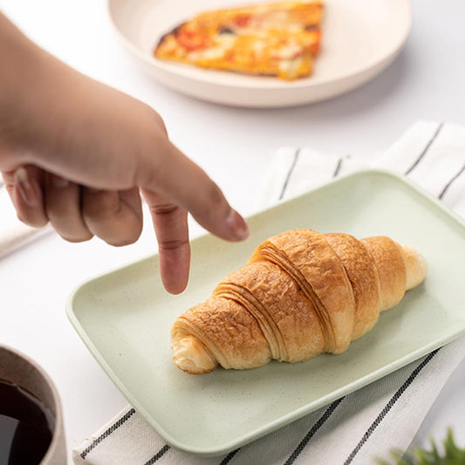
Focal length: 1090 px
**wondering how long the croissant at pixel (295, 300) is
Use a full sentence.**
Physically, the croissant at pixel (295, 300) is about 13.0 cm in length.

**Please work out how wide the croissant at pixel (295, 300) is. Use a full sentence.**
The real width of the croissant at pixel (295, 300) is roughly 6.1 cm.

